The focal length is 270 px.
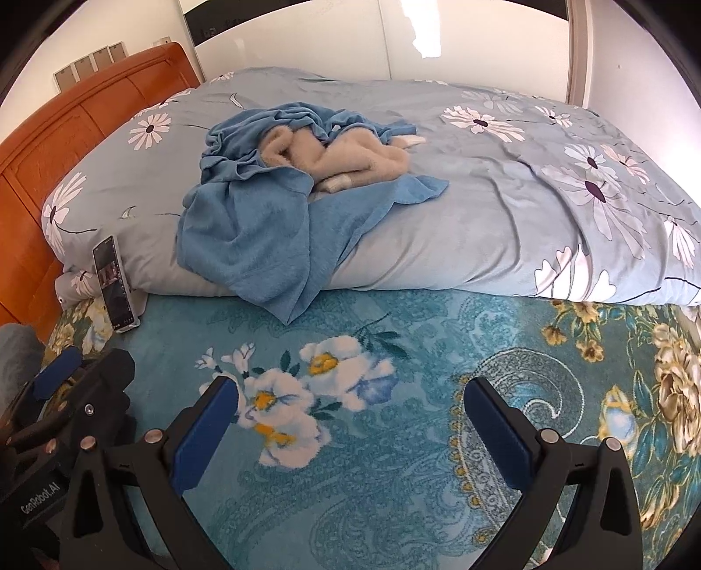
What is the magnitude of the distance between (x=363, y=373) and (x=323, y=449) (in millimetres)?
82

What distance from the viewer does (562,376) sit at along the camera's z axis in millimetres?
198

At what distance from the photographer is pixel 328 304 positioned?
0.306 meters

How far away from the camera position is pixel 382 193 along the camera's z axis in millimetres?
305

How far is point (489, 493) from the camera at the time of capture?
158 millimetres

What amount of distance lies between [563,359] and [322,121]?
50.2 centimetres

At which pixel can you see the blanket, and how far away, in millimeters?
[394,439], 208 millimeters

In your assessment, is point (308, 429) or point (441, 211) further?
point (441, 211)

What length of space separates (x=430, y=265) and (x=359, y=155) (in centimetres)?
19.4

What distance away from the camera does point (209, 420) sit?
79 millimetres

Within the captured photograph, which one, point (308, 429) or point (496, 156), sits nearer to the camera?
point (308, 429)

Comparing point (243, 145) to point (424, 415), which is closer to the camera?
point (424, 415)

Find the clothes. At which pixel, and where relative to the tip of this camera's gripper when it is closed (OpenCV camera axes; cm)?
(246, 211), offset (-12.9, -14.6, 17.2)

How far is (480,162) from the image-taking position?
0.350 m

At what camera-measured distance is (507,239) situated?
0.260m

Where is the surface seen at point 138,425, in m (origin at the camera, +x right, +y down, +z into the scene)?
(-0.287, 0.171, 0.249)

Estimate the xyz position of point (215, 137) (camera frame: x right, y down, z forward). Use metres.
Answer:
(-0.214, -0.259, 0.334)

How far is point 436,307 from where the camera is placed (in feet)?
0.899

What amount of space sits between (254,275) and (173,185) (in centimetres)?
44.2

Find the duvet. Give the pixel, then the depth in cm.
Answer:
(482, 228), 27.3 cm
